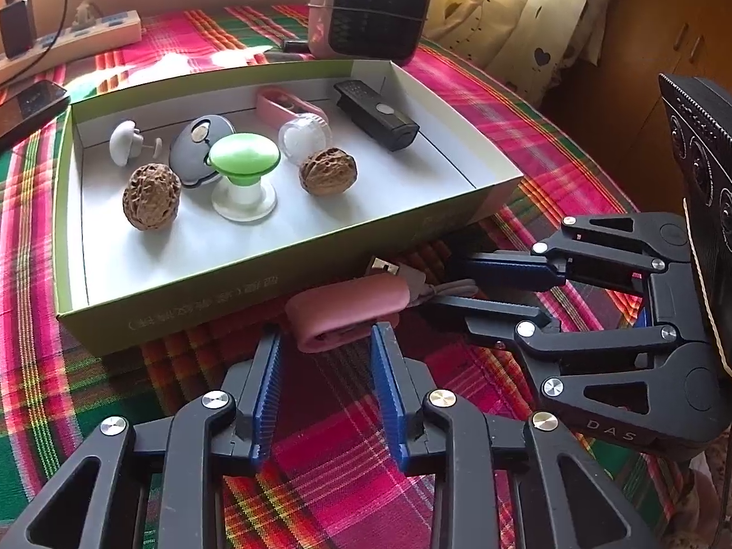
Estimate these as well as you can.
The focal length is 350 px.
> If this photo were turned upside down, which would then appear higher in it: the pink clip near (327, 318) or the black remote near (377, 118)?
the pink clip
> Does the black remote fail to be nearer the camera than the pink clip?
yes
